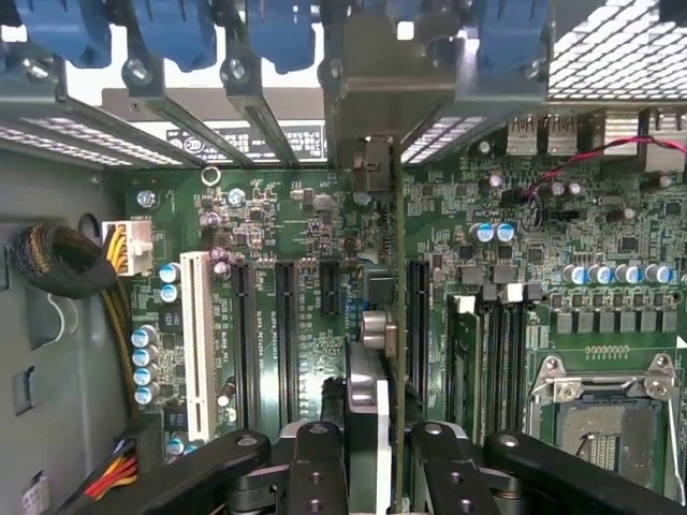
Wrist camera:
I want to know how far the processor socket seen at (x=608, y=420) is from pixel (x=359, y=57). Report lengths in cm. Leave out the unit. 21
Which is further off, pixel (x=653, y=64) or the processor socket seen at (x=608, y=420)? processor socket seen at (x=608, y=420)
Identify the one closer to the camera: pixel (x=359, y=57) or pixel (x=159, y=166). pixel (x=359, y=57)
Give me the direct distance from the green motherboard seen at (x=289, y=214) to pixel (x=159, y=166). Report lengths in cm. Leave out the unit. 6
How far back from the lens is pixel (x=140, y=192) in cm? Leave out the unit. 19
does the green motherboard seen at (x=289, y=214) exceed 10 cm in distance from the camera yes
How far does the camera sit from pixel (x=96, y=232) in cm? Leave out the unit. 19
